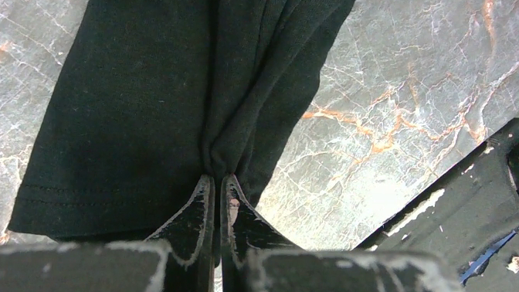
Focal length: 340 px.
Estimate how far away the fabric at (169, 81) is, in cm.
15.0
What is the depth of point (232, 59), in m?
0.15
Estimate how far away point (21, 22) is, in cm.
12.7
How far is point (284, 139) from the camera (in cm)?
16.4
